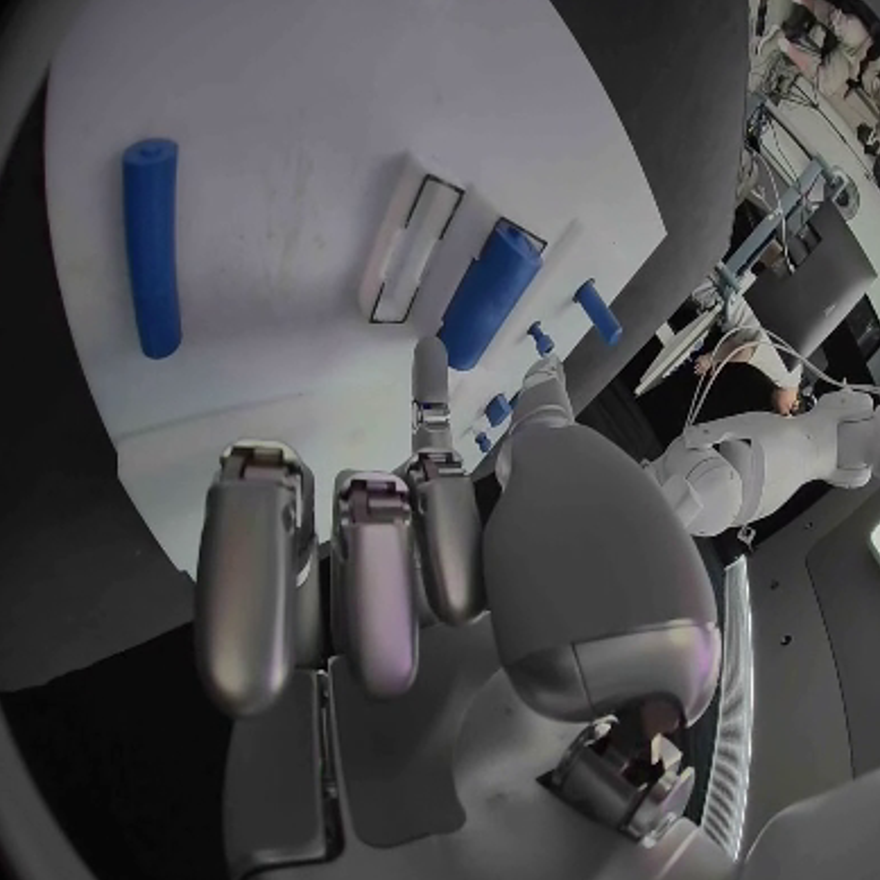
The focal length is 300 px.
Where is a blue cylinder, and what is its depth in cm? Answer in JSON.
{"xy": [507, 261], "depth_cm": 11.6}
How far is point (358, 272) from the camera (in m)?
0.11
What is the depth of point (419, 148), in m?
0.09
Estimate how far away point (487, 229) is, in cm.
11.2
